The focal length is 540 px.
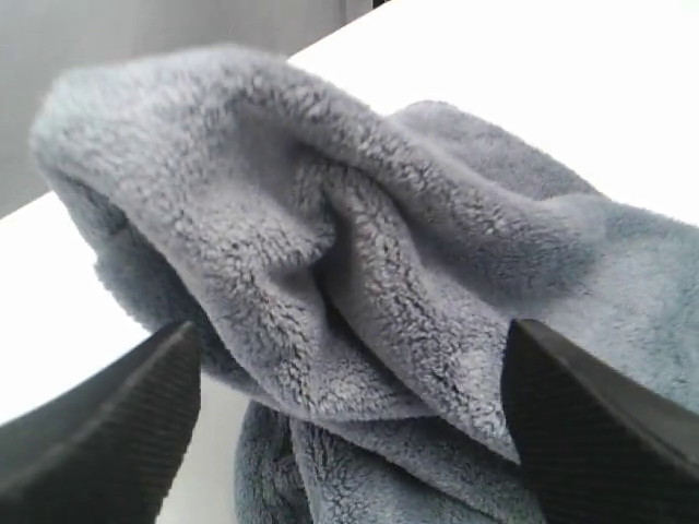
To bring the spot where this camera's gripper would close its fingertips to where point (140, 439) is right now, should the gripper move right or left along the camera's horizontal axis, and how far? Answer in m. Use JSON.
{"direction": "left", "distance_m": 0.036}

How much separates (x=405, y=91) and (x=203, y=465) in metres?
0.261

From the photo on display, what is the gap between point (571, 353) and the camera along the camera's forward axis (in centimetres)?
9.9

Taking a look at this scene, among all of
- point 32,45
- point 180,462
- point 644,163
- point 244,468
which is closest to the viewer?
point 180,462

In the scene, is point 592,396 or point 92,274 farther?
point 92,274

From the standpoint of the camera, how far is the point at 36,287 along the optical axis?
289 millimetres

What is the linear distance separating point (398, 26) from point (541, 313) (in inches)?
12.06

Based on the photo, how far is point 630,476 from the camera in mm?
71

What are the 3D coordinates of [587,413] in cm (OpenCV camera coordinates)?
(3.7, 2.7, 8.4)

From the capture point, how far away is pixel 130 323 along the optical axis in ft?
0.901

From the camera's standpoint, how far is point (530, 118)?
34.8 cm

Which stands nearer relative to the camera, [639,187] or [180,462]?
[180,462]

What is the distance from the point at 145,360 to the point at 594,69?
37.1 centimetres

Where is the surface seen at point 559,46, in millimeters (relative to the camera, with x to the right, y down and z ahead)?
(152, -137, 388)

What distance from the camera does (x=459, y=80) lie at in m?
0.372

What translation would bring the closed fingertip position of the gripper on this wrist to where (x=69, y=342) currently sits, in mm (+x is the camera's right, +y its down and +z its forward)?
(-140, 20, 150)

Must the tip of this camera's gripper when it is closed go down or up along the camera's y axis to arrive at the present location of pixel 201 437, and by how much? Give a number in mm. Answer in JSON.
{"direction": "down", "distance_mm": 56}

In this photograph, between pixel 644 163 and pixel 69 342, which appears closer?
pixel 69 342

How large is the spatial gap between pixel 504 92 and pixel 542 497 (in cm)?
30.8

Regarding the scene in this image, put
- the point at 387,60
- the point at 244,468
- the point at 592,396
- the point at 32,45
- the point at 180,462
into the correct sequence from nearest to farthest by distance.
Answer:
the point at 592,396
the point at 180,462
the point at 244,468
the point at 387,60
the point at 32,45

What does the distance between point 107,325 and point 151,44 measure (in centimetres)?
58.6

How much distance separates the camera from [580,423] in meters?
0.086

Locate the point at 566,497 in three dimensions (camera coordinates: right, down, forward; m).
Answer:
(0.037, 0.044, 0.091)

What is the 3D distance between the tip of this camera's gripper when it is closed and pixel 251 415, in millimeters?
123

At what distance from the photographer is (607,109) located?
1.146ft

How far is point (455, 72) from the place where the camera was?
37.7 cm
